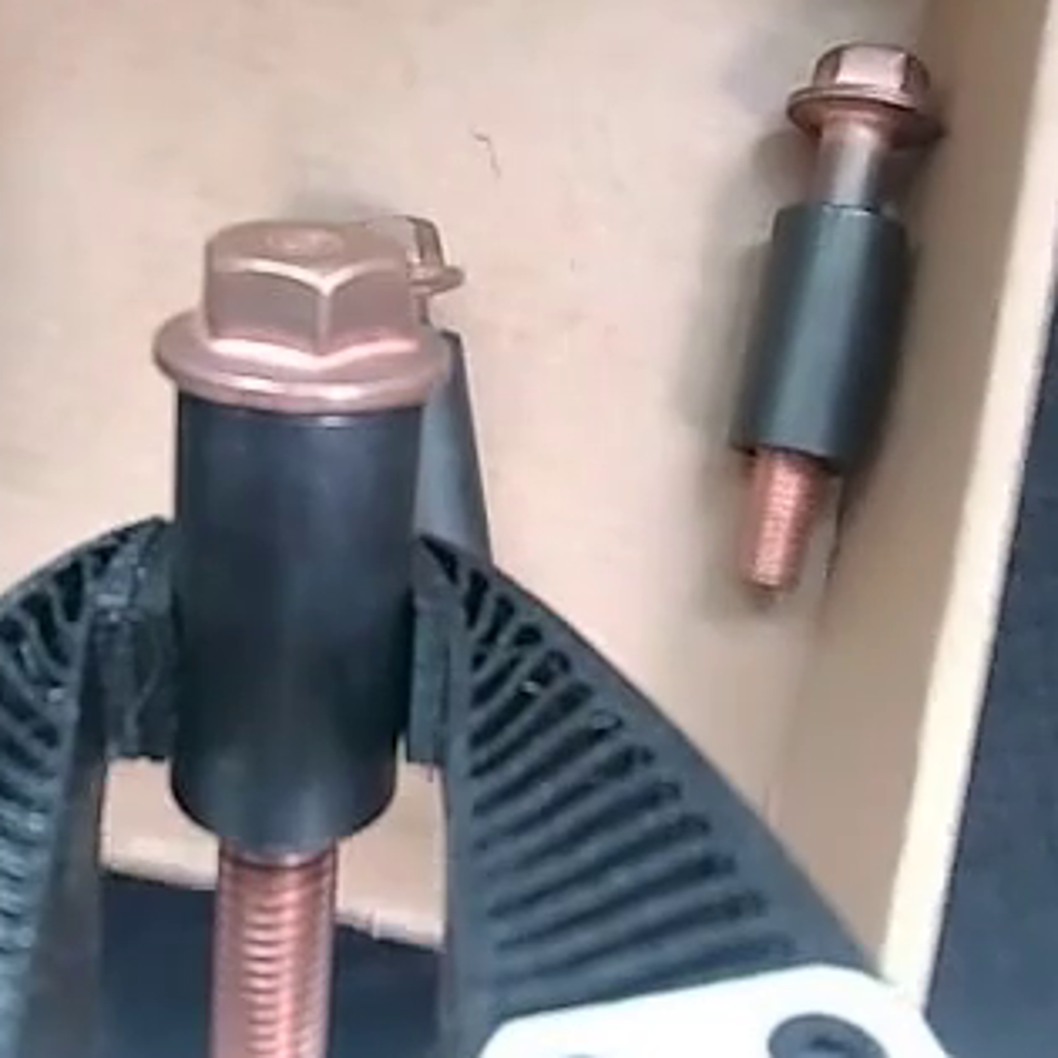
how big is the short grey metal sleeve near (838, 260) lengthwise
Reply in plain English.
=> Maybe 3.3 centimeters.
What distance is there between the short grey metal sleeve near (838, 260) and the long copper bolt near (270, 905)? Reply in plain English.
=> The distance is about 11.8 centimeters.
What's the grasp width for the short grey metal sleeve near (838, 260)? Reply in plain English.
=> Roughly 1.8 centimeters.
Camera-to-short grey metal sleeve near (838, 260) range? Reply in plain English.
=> The short grey metal sleeve near (838, 260) sits about 20.1 centimeters away.
